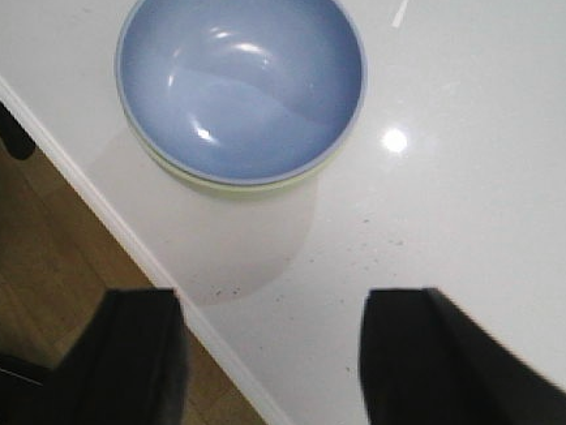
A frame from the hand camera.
- the depth at point <275, 343>?
- 0.354 meters.
- the depth at point <175, 250>?
- 0.369 meters.
- the depth at point <151, 207>?
- 0.377 meters.
- the depth at point <20, 196>?
- 1.207 meters.
